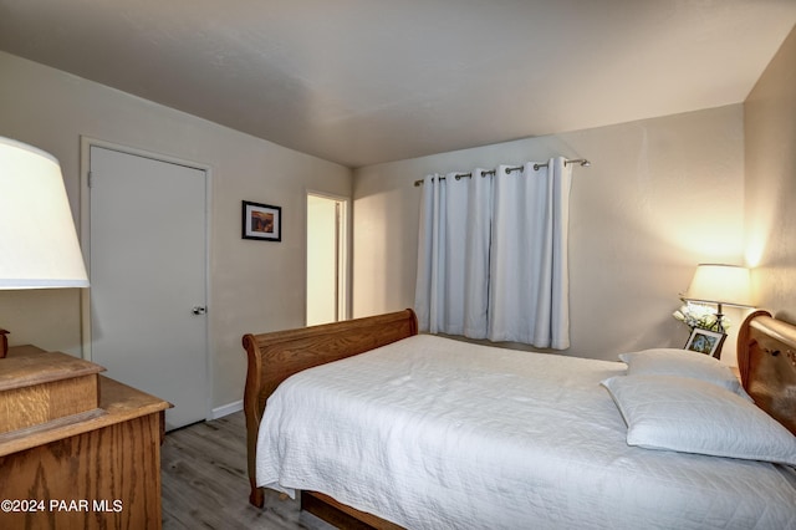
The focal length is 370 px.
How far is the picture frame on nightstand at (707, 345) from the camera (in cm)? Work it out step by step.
Opposite edges: (689, 337), (722, 347)
Actual size ≈ 21.4 cm
Size in pixels = √((722 - 689)² + (347 - 337)²) = 34 px
Depth = focal length × actual size / size in pixels = 370 × 21.4 / 34 = 232.9 cm
